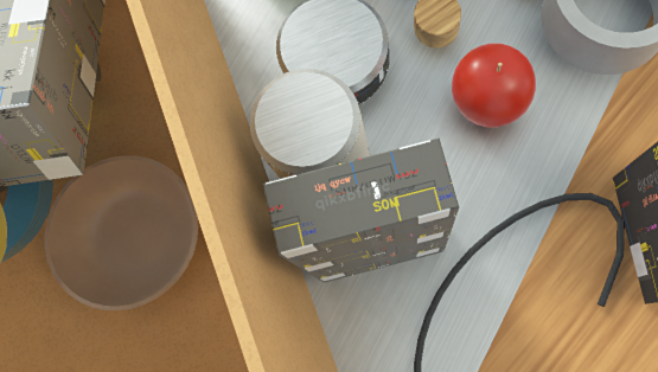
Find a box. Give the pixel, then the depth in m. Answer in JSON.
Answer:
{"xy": [364, 212], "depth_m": 0.319}

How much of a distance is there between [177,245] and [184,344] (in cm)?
7.2

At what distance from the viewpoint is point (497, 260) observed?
1.540 feet

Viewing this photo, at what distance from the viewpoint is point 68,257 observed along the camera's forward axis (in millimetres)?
489

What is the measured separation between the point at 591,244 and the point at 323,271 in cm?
20.1

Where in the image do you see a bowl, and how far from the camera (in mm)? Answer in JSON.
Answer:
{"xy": [121, 232], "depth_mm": 504}

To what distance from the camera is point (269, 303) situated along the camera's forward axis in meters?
0.32

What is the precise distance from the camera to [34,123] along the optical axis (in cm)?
32.7

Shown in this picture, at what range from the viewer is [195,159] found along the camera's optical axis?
284mm

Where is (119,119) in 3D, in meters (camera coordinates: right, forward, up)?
(-0.166, 0.530, 0.053)

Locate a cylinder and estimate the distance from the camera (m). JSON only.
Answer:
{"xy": [436, 19], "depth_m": 0.493}

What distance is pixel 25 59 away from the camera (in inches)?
13.08

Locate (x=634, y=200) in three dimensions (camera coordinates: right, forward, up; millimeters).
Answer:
(211, 435, -10)

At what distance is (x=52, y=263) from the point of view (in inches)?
18.74

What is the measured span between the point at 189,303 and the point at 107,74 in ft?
0.66

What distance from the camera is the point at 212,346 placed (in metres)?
0.48
